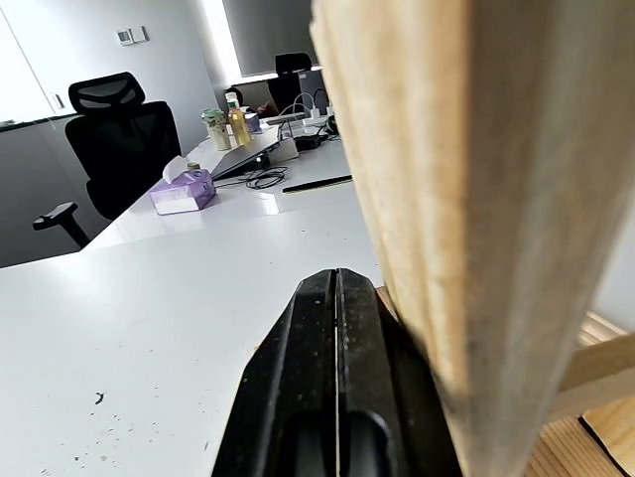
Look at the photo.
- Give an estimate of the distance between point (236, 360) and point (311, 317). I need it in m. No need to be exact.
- Roughly 0.25 meters in a straight line.
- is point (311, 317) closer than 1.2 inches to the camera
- no
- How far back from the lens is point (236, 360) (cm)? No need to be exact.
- Approximately 29 centimeters.
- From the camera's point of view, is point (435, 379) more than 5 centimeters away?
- yes
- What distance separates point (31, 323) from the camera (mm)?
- Close to 387 millimeters.
